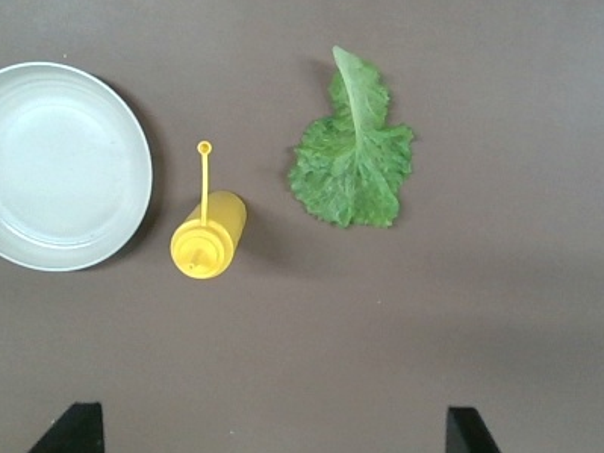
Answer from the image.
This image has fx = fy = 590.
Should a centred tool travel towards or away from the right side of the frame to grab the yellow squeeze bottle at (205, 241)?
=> away from
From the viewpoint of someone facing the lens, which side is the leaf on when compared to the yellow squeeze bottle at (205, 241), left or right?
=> left
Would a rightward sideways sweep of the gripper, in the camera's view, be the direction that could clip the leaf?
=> yes
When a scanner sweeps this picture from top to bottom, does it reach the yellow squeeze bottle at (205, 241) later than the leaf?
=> yes
